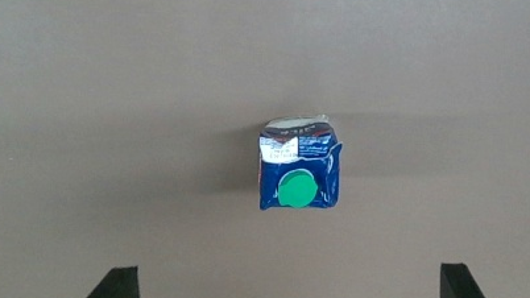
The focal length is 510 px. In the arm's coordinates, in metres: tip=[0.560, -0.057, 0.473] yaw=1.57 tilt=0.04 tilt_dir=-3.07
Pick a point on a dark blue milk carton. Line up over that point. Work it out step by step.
Dark blue milk carton: at (298, 145)
Where the gripper would land: (312, 106)
Error right in the picture ≈ -0.009 m
Error up in the picture ≈ -0.012 m
Picture right, in the arm's axes = (cos(yaw), sin(yaw)) = (cos(1.57), sin(1.57)) = (0.001, 1.000)
Picture up, in the arm's axes = (-sin(yaw), cos(yaw)) = (-1.000, 0.001)
Move = error right × picture right + error up × picture up = -0.009 × (0.001, 1.000) + (-0.012) × (-1.000, 0.001) = (0.012, -0.009) m
Goal = tip + move = (0.560, -0.057) + (0.012, -0.009) = (0.572, -0.066) m
Distance to move = √(0.012² + (-0.009)²) = 0.015 m
Lined up before the move (within 0.02 m)? 0.015 < 0.02, so yes
